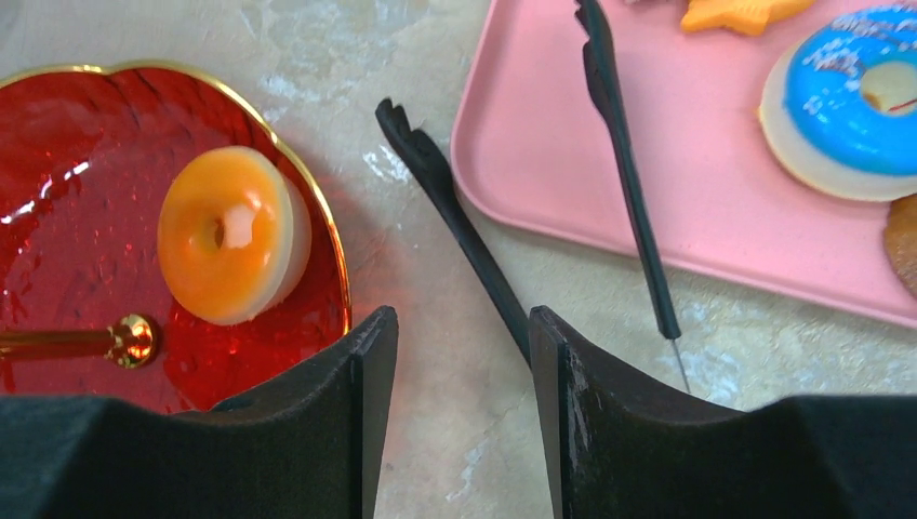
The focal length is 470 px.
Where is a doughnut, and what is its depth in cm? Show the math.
Position in the image: (234, 231)
Endpoints: (173, 181), (286, 294)
Size in pixels = sqrt((286 - 173)**2 + (294 - 181)**2) = 160 px
Actual size ~ 6.5 cm
Distance from the camera = focal length * actual size / size in pixels = 470 * 6.5 / 160 = 19.1 cm
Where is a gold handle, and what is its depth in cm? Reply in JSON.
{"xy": [125, 343], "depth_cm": 20.8}
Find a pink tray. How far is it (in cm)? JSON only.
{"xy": [749, 229], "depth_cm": 18.7}
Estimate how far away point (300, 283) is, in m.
0.20
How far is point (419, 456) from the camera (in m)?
0.20
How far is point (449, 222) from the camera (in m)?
0.20
